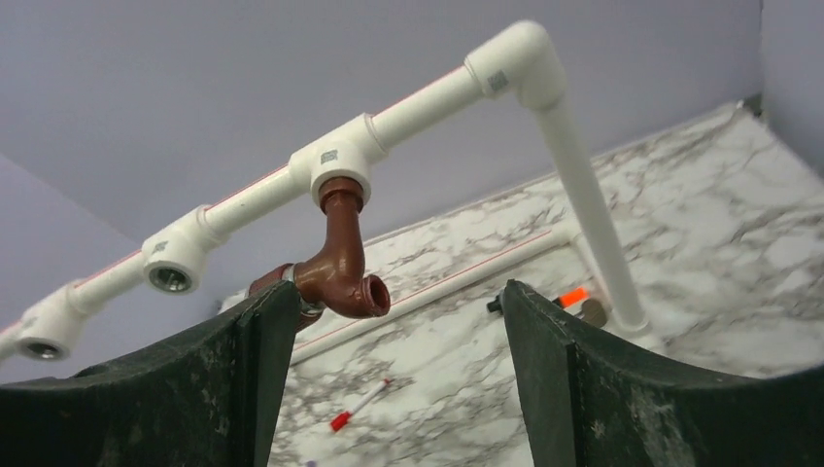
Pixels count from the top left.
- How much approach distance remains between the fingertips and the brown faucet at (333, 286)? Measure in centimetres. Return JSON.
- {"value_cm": 3.3}
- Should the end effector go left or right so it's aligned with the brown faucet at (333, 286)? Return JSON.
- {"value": "left"}
